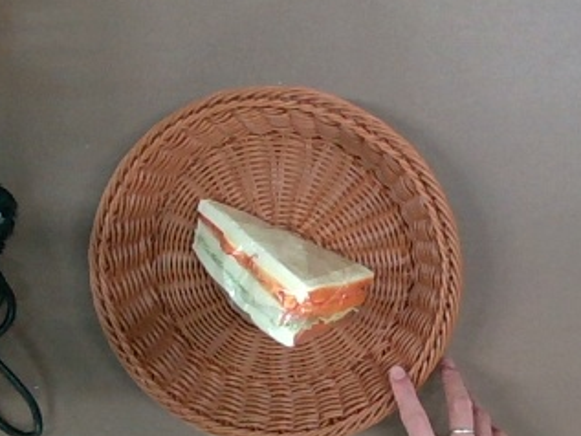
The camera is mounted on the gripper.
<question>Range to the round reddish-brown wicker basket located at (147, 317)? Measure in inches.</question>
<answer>24in</answer>
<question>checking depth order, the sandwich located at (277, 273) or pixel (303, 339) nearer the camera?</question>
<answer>the sandwich located at (277, 273)</answer>
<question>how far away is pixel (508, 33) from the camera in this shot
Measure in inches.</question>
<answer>22in</answer>
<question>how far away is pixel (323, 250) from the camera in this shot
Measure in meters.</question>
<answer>0.58m</answer>
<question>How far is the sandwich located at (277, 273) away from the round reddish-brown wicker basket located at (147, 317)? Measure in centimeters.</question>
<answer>16cm</answer>
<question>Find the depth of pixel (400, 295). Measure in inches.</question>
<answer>23in</answer>
